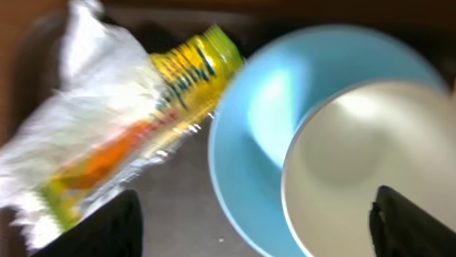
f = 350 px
Reading the photo right to left like a line of Arabic text, do you come to the bowl at x=329, y=57 before or after the photo's centre?

before

Imagine wiping the image blank with a sideways stroke beginning at the right border. Does the bowl at x=329, y=57 vanish ahead of the centre point?

yes

